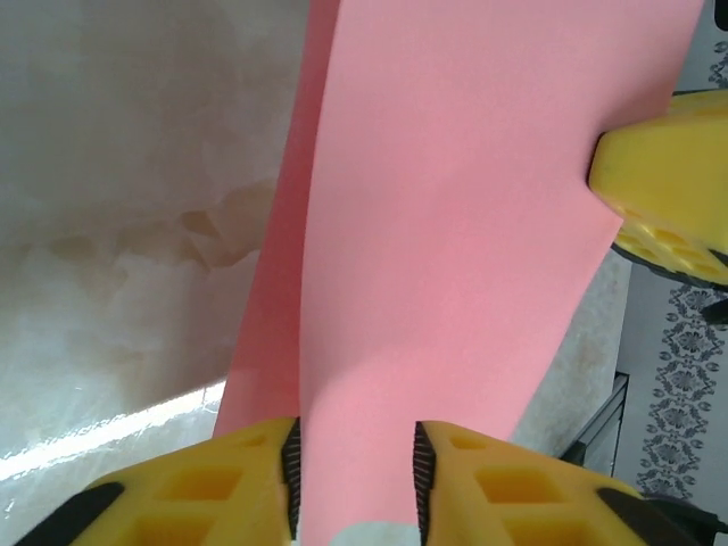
What's the range from the camera to the surface at (708, 79) in mm?
Answer:
563
If you measured straight from the surface at (708, 79) to the surface at (490, 405) with a ruler, what would you get in mm?
Answer:
656
The surface at (614, 187) vs the surface at (222, 352): is the first one nearer the camera? Return a boolean.
Answer:
True
From the camera, how far is the surface at (243, 173) in mm?
Answer:
154
The surface at (148, 477) and the surface at (140, 307): how much farther off is the second one in mm?
Answer:
71
